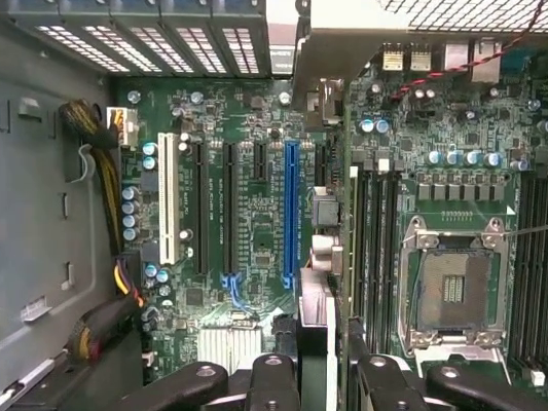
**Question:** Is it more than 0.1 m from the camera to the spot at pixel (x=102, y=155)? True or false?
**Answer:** True

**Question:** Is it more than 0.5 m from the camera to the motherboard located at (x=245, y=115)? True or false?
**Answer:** False

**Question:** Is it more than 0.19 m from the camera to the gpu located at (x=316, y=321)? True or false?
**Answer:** False

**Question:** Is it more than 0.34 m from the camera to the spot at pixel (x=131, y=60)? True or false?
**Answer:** False

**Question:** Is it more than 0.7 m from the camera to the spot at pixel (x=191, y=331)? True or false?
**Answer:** False

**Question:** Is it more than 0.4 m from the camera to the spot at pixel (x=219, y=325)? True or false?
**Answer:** False

